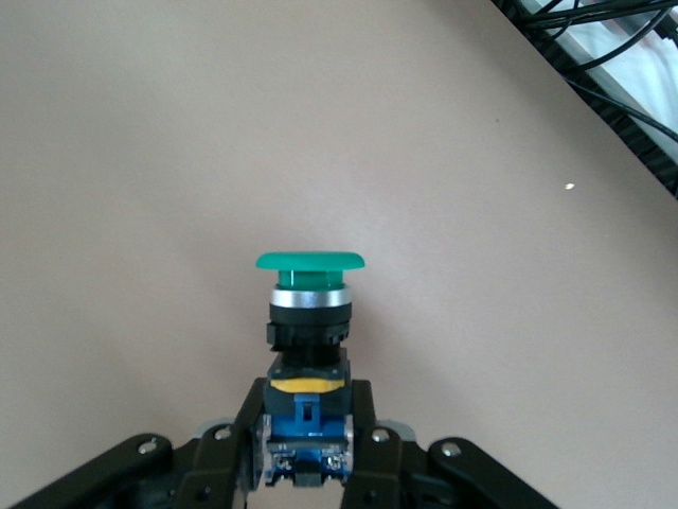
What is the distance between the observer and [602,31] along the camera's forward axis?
1.085ft

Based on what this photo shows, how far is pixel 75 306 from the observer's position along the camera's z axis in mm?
344

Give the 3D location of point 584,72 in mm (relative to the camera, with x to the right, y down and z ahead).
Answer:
(197, -149, 329)

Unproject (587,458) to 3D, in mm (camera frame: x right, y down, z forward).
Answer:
(198, 163, 328)

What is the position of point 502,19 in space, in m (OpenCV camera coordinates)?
(0.135, -0.198, 0.341)

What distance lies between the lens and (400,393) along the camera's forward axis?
333 mm

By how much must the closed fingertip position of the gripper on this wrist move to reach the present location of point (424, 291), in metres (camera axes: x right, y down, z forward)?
(0.078, -0.031, 0.172)

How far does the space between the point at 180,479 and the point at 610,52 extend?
1.333 feet

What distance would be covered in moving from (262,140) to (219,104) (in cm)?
4.8

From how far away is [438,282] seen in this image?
0.335m

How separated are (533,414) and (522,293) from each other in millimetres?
98

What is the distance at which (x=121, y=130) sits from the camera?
34.7cm

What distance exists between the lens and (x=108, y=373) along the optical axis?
34.2 centimetres

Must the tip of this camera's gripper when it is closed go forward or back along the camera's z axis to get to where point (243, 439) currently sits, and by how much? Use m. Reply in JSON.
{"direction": "back", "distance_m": 0.046}

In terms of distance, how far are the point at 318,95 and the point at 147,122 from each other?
0.147 metres

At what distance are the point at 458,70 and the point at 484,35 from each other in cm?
3.7

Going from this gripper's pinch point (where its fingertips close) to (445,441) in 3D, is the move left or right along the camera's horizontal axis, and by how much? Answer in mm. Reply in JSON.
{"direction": "right", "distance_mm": 39}

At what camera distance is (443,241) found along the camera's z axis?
0.336 meters

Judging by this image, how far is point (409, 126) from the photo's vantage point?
0.340 metres

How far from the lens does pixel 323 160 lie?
34.1 cm

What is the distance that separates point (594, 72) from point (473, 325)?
0.742 ft

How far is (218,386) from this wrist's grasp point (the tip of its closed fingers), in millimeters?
203
